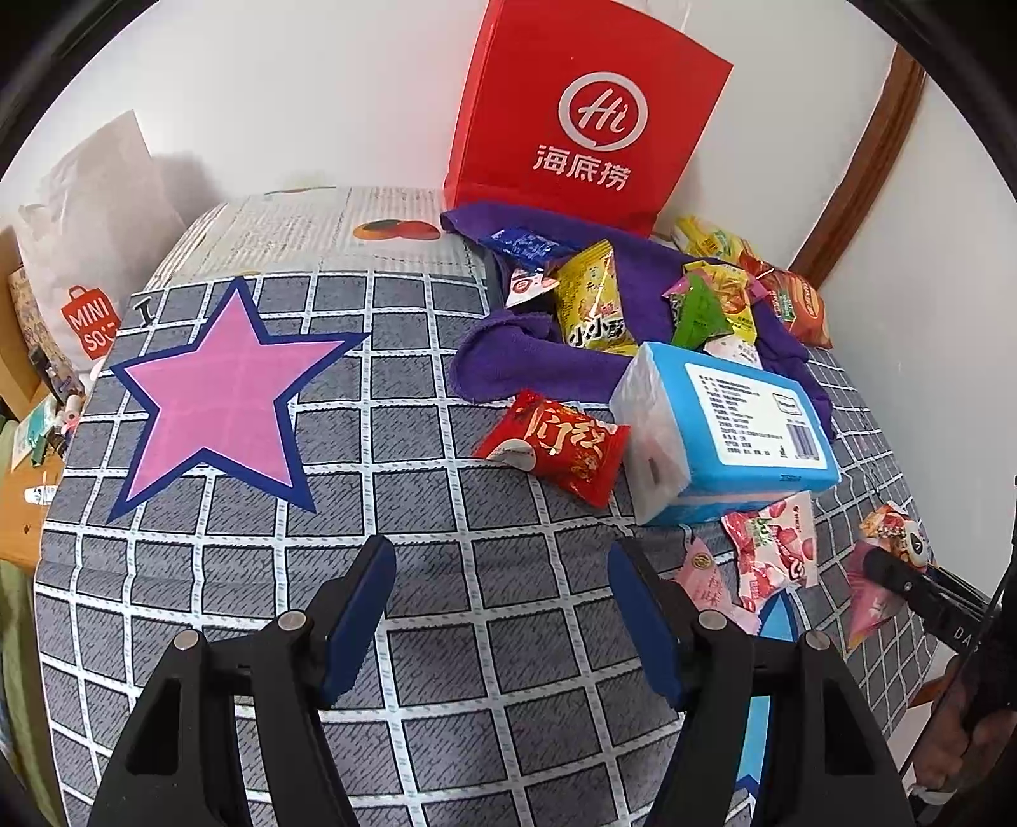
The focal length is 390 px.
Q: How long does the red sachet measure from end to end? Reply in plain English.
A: I'd guess 2.8 inches.
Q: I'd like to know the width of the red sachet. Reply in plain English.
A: Somewhere near 1.6 inches.
